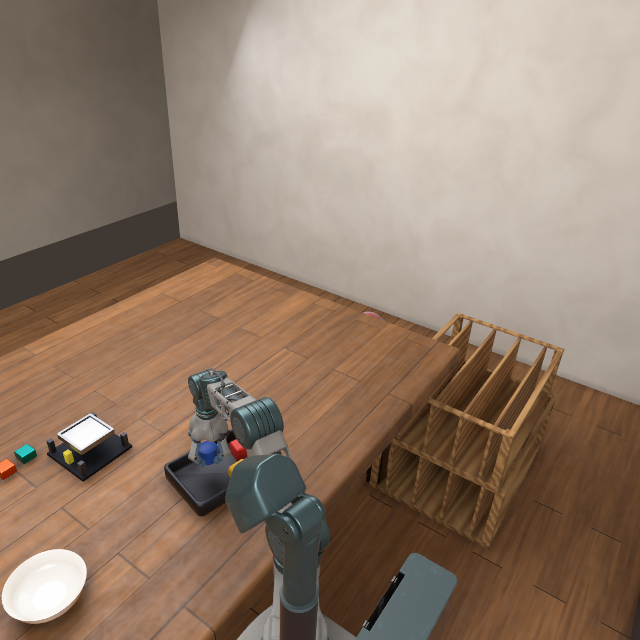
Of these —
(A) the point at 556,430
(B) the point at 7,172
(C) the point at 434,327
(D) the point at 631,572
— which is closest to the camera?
(D) the point at 631,572

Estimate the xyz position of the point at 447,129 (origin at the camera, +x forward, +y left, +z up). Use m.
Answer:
(3.286, -0.752, 1.123)

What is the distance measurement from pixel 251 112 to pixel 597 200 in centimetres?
242.4

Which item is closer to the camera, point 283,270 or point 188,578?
point 188,578

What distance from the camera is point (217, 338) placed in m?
2.29

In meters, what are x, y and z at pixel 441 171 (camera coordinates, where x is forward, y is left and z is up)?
(3.414, -0.744, 0.910)

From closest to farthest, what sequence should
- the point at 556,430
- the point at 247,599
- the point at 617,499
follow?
the point at 247,599 < the point at 617,499 < the point at 556,430

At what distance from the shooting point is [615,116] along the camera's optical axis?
109.19 inches

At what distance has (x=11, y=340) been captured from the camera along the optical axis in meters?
3.62

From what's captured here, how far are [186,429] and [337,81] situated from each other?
2623 mm

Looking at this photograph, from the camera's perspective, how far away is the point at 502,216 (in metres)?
3.31

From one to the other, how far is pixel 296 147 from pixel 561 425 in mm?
2514

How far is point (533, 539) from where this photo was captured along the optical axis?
2.47 m

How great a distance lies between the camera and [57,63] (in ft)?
14.55

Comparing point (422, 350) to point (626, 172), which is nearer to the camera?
point (422, 350)

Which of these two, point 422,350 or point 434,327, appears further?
point 434,327

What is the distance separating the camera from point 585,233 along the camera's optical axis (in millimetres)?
3082

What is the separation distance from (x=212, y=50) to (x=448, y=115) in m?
1.88

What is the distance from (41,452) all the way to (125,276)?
2.90 m

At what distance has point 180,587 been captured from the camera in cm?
135.8

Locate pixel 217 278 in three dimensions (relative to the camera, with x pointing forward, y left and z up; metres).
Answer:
(2.747, 0.505, 0.205)

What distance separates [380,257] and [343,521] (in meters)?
1.99

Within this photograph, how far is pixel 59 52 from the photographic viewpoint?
14.498 ft
